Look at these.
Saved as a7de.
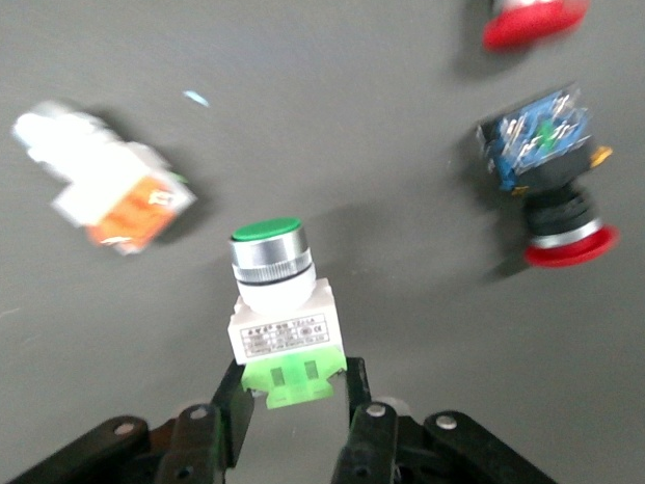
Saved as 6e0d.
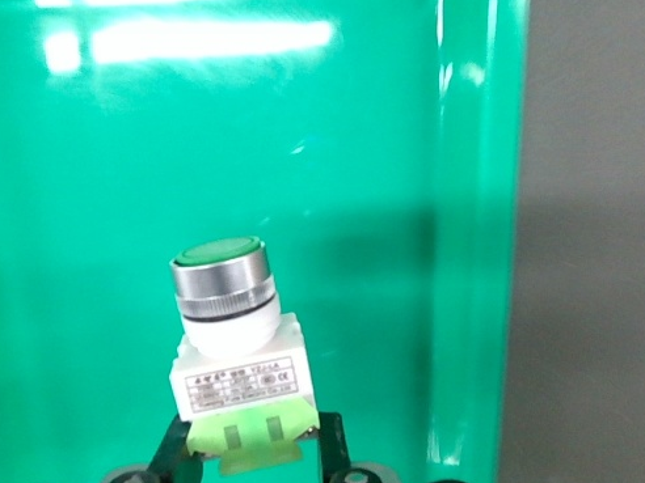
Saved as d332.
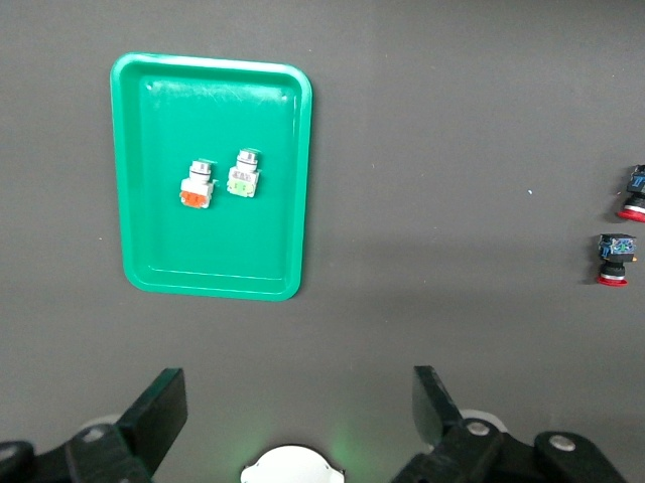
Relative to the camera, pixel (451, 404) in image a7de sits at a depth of 23.3 cm.
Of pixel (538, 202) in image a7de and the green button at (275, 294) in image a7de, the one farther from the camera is pixel (538, 202) in image a7de.
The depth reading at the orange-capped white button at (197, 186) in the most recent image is 54.4 cm.
